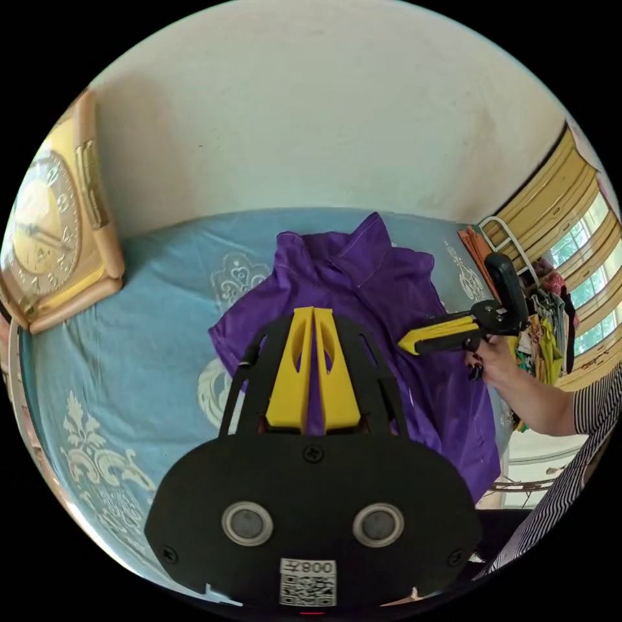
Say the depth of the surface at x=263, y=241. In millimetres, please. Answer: That's 320 mm.
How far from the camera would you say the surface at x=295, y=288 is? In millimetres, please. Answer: Roughly 274 mm.
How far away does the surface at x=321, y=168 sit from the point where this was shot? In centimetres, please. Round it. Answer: The depth is 31 cm.
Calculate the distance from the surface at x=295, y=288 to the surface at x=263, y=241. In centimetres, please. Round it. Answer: ~13 cm
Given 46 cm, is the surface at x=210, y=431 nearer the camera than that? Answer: yes
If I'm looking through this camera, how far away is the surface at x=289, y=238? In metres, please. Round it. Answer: The surface at x=289, y=238 sits about 0.29 m away.
